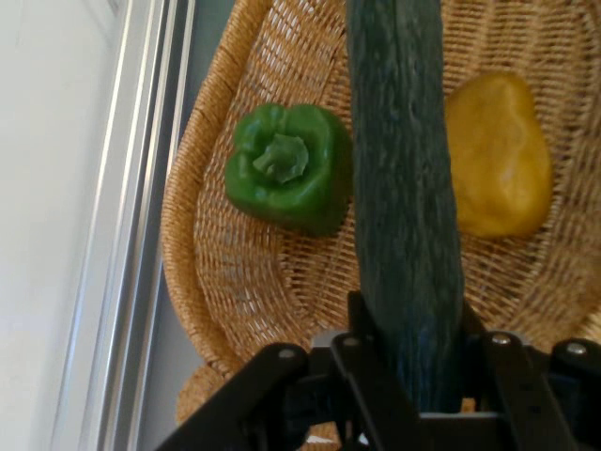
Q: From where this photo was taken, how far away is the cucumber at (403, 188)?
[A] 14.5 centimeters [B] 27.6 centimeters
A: [A]
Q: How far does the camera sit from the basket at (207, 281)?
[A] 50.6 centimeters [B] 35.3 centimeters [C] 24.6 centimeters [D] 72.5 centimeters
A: [B]
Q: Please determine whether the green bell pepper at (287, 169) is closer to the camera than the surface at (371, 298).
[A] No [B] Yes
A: [A]
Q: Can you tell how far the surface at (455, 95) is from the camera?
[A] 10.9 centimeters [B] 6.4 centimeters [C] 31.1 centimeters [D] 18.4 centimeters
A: [C]
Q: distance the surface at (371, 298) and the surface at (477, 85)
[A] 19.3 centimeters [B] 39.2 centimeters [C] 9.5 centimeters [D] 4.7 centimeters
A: [A]
